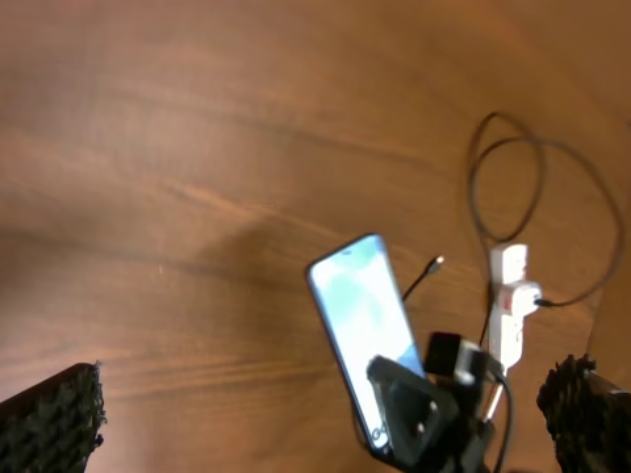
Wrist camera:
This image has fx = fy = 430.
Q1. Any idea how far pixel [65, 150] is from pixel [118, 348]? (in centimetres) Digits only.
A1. 18.1

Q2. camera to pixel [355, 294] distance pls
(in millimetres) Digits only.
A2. 328

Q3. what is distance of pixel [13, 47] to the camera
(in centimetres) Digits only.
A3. 31.7

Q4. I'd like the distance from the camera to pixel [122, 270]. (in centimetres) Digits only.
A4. 38.3

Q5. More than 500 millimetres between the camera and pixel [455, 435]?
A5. No.

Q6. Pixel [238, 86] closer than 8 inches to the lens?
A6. No.

